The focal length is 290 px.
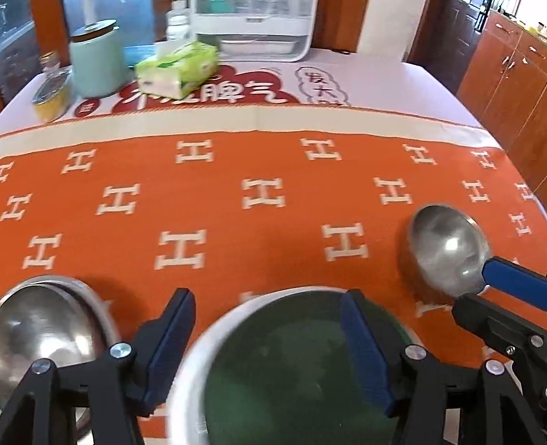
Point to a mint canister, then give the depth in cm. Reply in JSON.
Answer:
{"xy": [97, 59], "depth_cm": 38.3}

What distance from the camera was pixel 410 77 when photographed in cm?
63.1

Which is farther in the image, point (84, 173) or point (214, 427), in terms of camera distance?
point (84, 173)

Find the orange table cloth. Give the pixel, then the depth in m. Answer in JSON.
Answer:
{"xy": [219, 203], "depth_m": 0.320}

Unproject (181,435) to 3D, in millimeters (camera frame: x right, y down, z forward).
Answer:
(-67, 158, 165)

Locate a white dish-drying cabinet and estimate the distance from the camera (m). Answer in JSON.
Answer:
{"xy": [257, 0], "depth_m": 0.461}

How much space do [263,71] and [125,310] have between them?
50.4 centimetres

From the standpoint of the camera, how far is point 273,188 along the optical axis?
0.341 metres

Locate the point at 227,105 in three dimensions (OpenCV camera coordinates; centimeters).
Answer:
(-7.3, -19.0, 44.1)

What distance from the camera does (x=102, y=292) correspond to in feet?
0.790

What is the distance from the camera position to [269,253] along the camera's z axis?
0.948 feet

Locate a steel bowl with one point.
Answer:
(40, 335)

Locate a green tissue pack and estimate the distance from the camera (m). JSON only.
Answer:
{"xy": [177, 71], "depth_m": 0.400}

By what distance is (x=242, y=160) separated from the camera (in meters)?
0.364

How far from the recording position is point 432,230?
276 mm

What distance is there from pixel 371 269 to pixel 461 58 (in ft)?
10.010

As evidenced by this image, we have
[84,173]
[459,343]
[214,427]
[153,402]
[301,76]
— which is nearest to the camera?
[153,402]

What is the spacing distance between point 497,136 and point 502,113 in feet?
0.571

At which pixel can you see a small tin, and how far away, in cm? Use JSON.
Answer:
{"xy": [52, 94], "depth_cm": 37.2}

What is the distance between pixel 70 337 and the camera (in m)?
0.160

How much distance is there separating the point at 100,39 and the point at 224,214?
0.395 m

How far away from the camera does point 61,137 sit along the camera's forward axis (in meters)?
0.368

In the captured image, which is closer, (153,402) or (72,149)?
(153,402)
